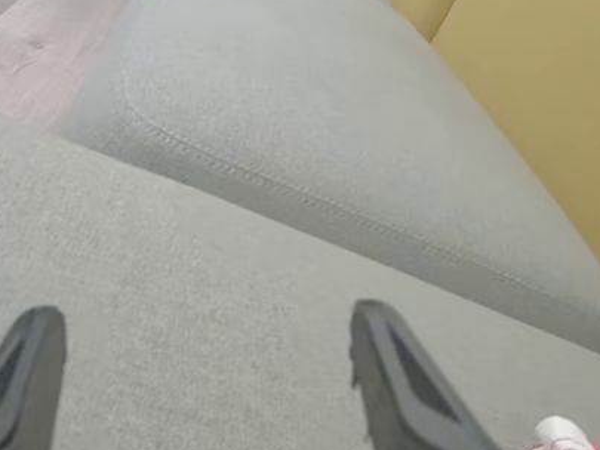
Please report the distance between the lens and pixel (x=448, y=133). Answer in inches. 32.4 in
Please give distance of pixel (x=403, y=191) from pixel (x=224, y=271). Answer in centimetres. 33.6 cm
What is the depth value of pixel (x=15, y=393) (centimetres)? 8.4 cm
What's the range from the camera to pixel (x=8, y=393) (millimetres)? 84 mm
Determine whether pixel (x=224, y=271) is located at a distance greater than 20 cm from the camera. yep
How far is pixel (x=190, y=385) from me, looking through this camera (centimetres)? 26.3 cm
